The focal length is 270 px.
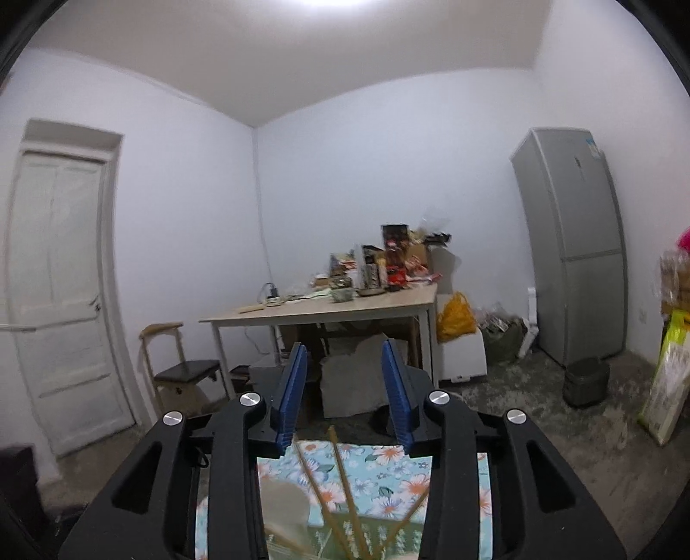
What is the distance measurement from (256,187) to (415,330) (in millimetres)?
2259

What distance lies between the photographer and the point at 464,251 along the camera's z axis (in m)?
2.018

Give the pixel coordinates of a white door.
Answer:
[60,280]

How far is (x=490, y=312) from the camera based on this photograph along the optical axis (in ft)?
5.818

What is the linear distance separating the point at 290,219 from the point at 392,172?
110.8cm

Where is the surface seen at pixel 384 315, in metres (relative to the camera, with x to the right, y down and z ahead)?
(0.160, 0.116, 0.988)

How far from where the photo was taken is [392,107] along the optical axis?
213.3 centimetres

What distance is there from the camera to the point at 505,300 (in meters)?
1.901

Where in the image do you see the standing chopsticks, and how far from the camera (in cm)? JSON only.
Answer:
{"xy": [342, 474], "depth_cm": 37.9}

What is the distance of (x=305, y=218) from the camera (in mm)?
2540

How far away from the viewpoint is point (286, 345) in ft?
6.576

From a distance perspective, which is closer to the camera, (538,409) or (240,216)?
(538,409)

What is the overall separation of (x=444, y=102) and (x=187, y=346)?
3.045 meters

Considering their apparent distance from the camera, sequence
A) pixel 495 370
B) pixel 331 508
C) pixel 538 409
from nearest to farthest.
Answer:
pixel 331 508 → pixel 538 409 → pixel 495 370

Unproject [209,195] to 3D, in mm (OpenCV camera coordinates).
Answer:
(-1181, -797, 2074)

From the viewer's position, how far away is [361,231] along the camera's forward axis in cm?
233.4

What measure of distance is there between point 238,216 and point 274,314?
162.5 cm

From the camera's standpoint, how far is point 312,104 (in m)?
2.468

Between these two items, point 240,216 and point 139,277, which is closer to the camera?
point 139,277
